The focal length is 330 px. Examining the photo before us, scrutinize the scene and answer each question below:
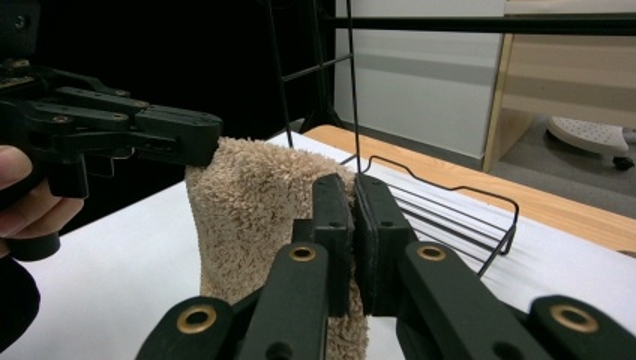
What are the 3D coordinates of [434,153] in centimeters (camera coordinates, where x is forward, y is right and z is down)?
(163.8, 58.7, -13.1)

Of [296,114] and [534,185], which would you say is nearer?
[534,185]

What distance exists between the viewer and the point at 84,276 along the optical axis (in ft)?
1.268

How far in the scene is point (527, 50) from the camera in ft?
3.924

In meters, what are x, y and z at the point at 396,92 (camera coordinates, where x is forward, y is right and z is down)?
(1.633, 0.398, -0.440)

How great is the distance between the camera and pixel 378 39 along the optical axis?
1571 millimetres

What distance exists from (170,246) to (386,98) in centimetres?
147.8

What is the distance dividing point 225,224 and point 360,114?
1.766 meters

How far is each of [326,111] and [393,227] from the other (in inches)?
61.79

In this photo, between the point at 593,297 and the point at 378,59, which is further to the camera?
the point at 378,59

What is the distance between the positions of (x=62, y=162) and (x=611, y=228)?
20.42 inches

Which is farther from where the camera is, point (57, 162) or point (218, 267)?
point (218, 267)

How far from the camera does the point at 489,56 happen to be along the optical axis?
1258 mm

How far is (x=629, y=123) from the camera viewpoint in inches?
42.53

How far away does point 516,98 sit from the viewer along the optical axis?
1294mm

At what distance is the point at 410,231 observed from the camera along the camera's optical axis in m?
0.077

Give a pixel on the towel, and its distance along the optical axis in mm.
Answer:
(255, 218), 166 mm

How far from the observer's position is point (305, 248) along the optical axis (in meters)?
0.072
